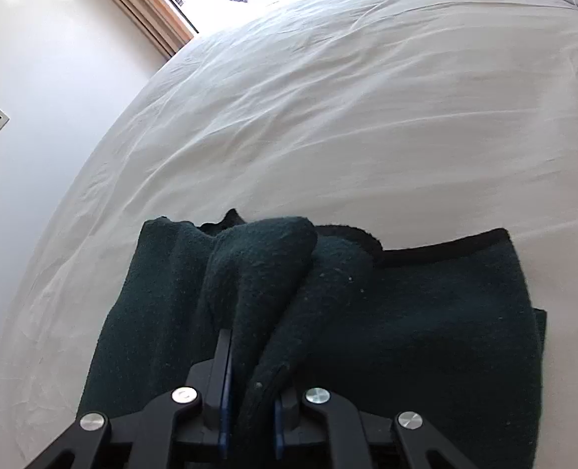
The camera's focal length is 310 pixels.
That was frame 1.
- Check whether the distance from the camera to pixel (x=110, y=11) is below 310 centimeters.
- yep
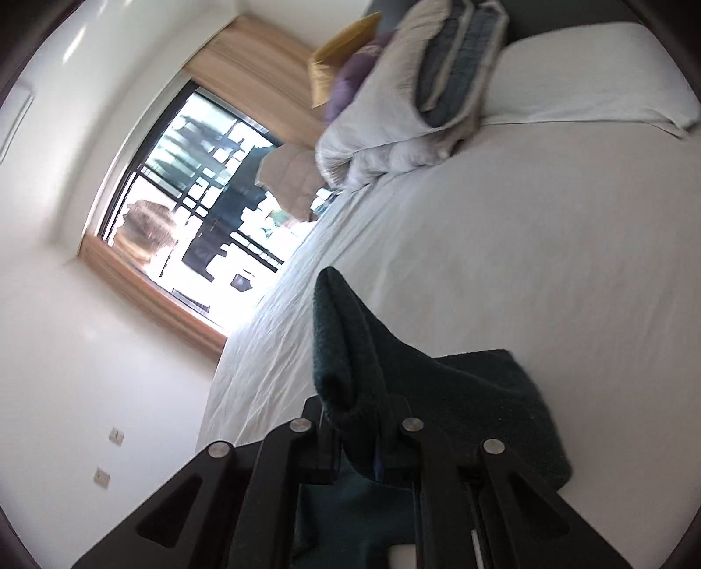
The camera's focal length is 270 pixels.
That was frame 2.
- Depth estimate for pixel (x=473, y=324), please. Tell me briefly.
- It's roughly 26.6 centimeters from the lens.
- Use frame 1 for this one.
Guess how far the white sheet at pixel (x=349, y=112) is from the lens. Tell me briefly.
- It's roughly 29.0 centimeters from the lens.
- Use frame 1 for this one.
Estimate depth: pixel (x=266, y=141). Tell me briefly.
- 32.1 centimeters.
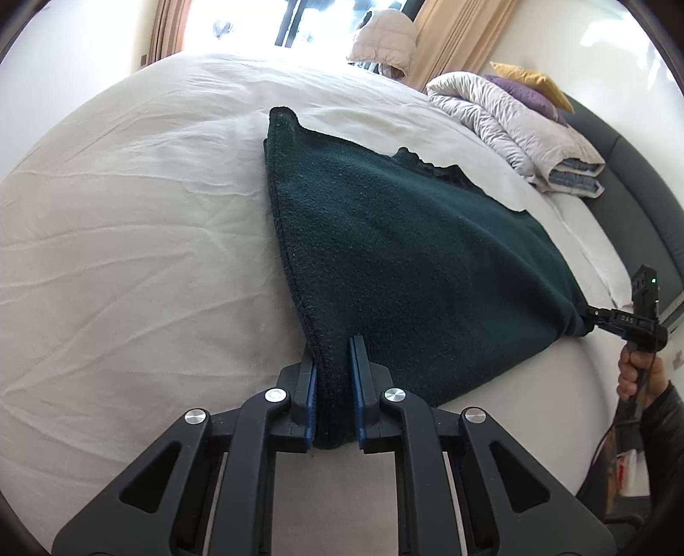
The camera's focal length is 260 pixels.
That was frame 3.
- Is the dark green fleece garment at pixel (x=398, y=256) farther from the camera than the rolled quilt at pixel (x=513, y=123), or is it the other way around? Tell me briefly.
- I think the rolled quilt.
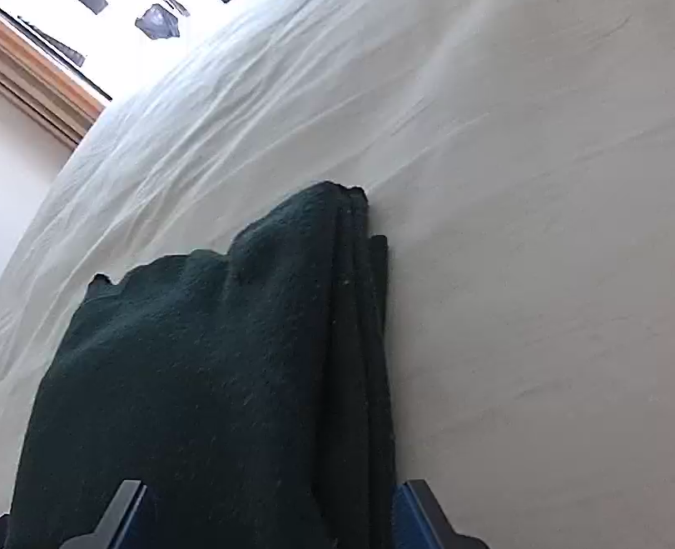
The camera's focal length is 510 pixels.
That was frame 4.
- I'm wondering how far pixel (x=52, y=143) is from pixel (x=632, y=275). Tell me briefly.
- Roughly 269.4 centimeters in a straight line.
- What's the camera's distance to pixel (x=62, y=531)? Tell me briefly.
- Around 20.6 centimeters.
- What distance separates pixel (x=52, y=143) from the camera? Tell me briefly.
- Depth: 227.1 centimeters.
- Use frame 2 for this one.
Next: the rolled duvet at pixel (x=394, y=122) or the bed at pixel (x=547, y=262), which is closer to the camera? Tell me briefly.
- The bed is closer to the camera.
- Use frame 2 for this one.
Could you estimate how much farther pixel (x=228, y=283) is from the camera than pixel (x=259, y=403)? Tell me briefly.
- By about 291.5 centimeters.
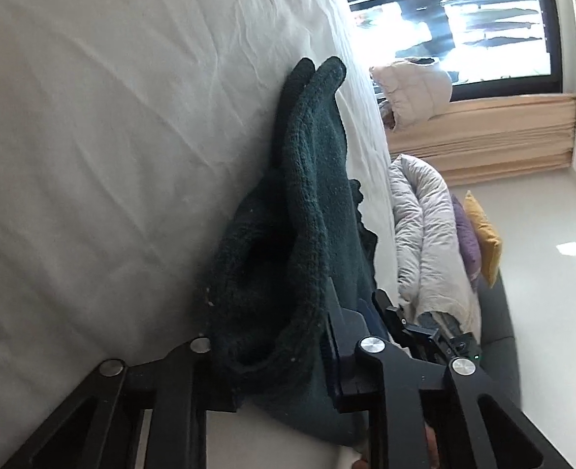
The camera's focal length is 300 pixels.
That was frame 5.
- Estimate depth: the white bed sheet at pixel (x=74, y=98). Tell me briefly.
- It's about 7.1 centimeters away.
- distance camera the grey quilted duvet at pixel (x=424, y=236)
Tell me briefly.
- 128.8 centimeters.
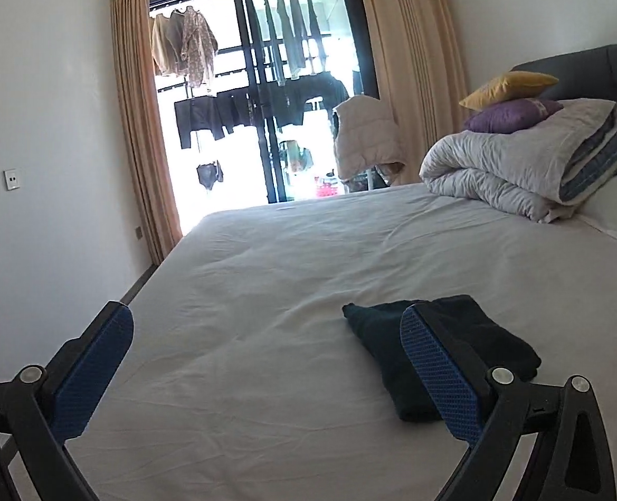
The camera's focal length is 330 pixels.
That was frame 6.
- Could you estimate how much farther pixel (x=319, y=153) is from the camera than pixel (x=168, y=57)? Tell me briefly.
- Approximately 83.9 centimeters.
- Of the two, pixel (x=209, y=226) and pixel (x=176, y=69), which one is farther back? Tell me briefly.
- Pixel (x=176, y=69) is deeper.
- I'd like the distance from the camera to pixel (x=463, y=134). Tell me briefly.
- About 140.4 centimeters from the camera.
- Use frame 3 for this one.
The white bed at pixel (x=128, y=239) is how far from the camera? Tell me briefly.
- Looks like 13.4 centimeters.
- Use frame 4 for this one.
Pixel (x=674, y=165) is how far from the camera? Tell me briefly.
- Depth: 19.0 centimeters.
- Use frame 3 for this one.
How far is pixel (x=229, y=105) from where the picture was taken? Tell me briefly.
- I'd say 30.5 centimeters.
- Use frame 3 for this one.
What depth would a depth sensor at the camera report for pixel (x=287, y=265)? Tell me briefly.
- About 14.3 centimeters.
